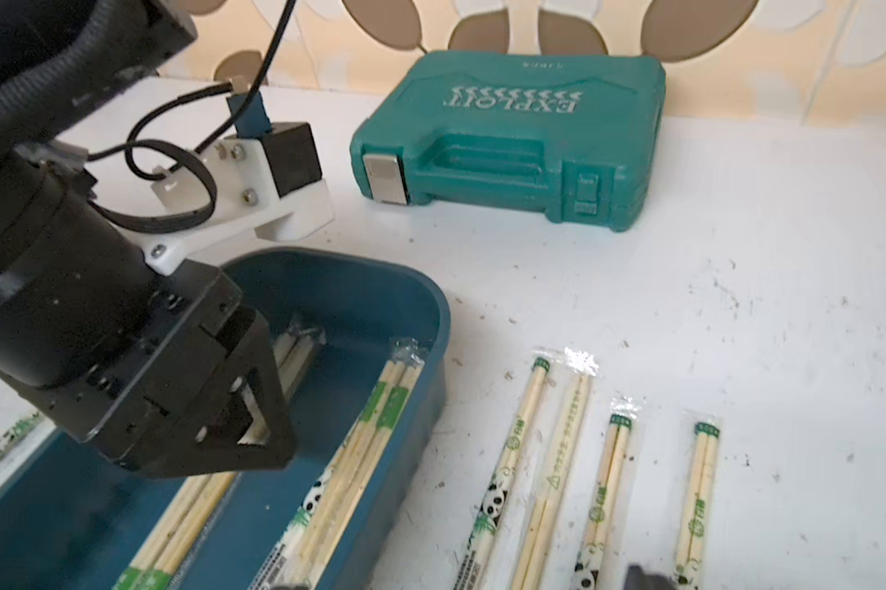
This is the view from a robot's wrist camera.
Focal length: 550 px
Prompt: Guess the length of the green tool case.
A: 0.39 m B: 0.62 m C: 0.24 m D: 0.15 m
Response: C

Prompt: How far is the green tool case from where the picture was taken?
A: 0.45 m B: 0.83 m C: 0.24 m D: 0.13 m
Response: A

